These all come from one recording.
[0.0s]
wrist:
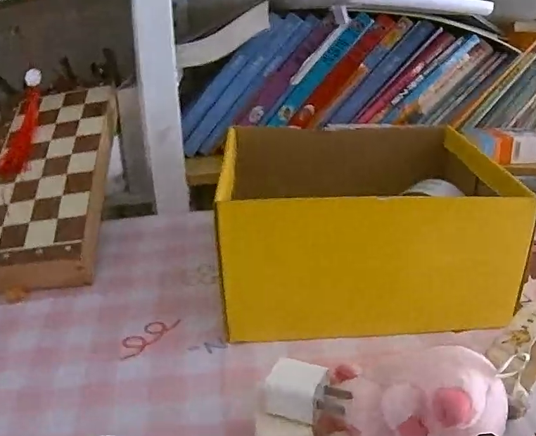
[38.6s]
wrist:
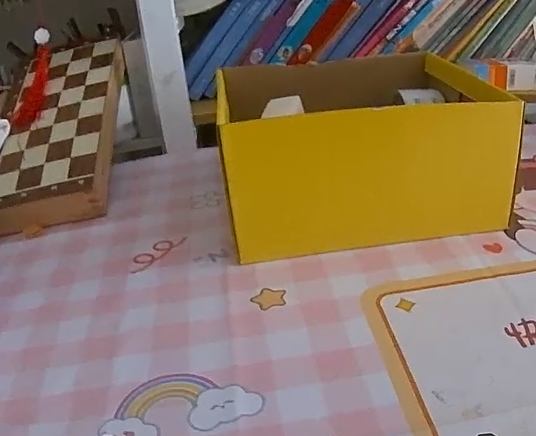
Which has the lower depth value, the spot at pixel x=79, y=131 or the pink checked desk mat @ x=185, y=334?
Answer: The pink checked desk mat @ x=185, y=334, I think.
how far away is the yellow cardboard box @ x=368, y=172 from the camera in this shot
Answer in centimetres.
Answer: Approximately 39.1 cm.
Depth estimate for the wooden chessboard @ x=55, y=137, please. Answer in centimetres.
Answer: Maybe 54.9 cm.
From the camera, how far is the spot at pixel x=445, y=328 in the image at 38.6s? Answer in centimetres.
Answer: Roughly 32.5 cm.
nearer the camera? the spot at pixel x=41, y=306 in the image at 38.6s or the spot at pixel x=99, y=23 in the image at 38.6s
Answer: The spot at pixel x=41, y=306 in the image at 38.6s is nearer.
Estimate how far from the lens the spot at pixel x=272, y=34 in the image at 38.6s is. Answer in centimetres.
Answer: That's 70.1 cm.
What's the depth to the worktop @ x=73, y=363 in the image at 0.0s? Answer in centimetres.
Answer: The depth is 37.9 cm.
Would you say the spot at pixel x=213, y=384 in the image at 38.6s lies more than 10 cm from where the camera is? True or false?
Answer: true
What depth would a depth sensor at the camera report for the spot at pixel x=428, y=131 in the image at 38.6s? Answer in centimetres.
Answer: The depth is 37.9 cm.
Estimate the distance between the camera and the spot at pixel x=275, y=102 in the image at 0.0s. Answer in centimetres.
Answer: Its depth is about 68.7 cm.
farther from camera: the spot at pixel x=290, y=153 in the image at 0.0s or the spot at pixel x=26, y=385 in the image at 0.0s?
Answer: My answer is the spot at pixel x=290, y=153 in the image at 0.0s.
